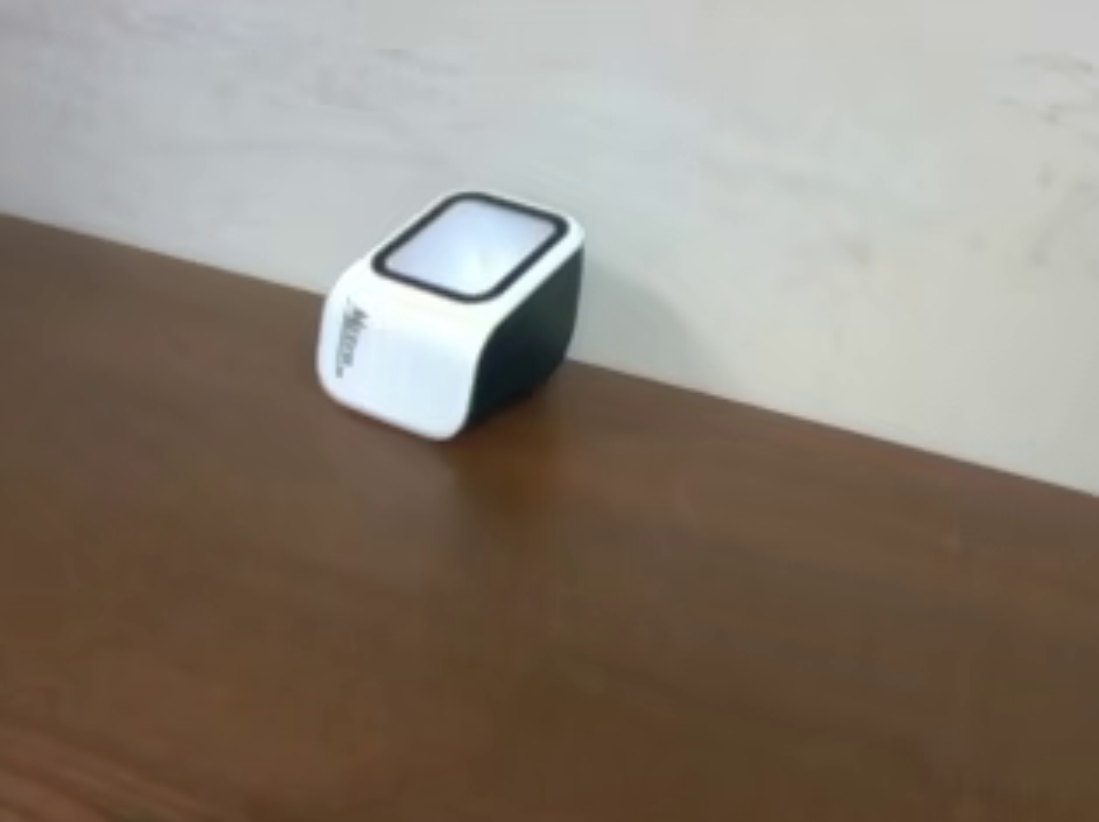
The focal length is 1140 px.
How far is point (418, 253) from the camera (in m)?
0.567
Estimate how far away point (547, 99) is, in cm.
60.9
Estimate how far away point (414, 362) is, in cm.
53.5
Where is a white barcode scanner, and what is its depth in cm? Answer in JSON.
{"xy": [446, 323], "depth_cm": 52.8}
